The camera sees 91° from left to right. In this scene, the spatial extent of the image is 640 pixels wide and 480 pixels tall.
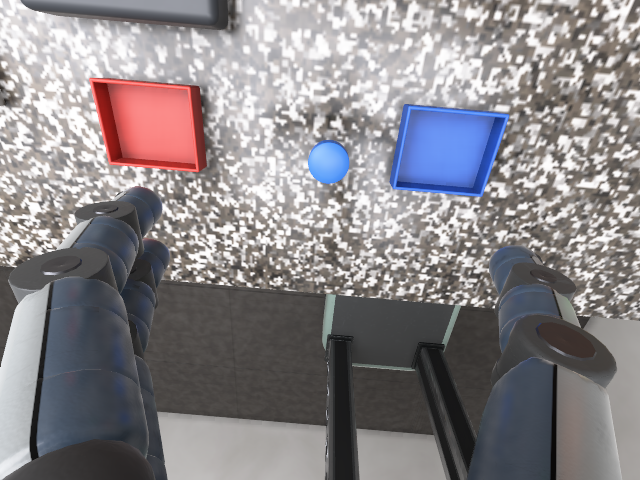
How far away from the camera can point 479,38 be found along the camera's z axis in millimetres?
210

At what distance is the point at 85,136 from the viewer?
250 mm

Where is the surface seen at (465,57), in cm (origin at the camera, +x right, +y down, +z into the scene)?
(10.0, -12.5, 21.5)

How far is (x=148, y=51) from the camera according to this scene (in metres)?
0.221

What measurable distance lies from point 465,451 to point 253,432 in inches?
53.26

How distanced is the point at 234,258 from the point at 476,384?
1816 millimetres

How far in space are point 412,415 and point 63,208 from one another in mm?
2006

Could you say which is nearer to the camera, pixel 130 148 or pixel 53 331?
pixel 53 331

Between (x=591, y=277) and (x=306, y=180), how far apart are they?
0.919 feet

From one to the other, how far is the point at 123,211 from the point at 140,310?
3.1cm

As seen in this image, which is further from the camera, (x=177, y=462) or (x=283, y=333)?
(x=177, y=462)

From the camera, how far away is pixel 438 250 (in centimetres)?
28.6

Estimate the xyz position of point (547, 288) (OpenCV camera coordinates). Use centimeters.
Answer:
(6.9, 1.5, 9.5)

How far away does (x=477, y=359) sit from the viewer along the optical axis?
158.7 centimetres

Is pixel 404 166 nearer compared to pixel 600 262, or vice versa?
pixel 404 166

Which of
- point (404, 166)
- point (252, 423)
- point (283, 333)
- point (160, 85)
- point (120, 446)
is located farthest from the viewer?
point (252, 423)

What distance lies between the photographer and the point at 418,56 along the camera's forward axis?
216 mm

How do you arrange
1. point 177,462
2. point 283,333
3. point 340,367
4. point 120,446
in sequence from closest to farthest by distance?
point 120,446 < point 340,367 < point 283,333 < point 177,462

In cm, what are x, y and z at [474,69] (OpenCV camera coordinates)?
(10.8, -11.9, 21.8)

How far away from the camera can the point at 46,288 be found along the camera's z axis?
61 millimetres

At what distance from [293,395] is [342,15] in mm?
1879

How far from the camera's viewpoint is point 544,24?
205 millimetres

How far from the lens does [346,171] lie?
244 mm
